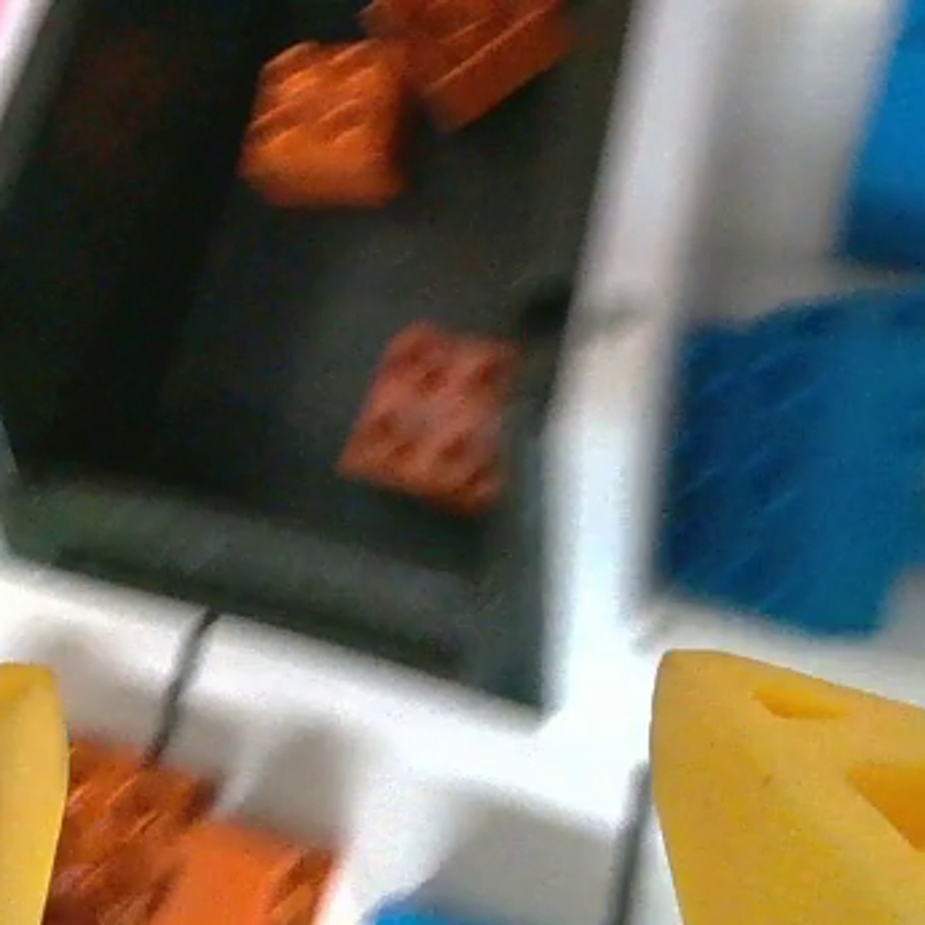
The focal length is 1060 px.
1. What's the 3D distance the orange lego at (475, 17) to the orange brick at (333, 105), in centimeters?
3.9
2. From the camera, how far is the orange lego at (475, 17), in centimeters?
24.5
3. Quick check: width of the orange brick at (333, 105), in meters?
0.036
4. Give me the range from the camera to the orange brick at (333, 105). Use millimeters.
248
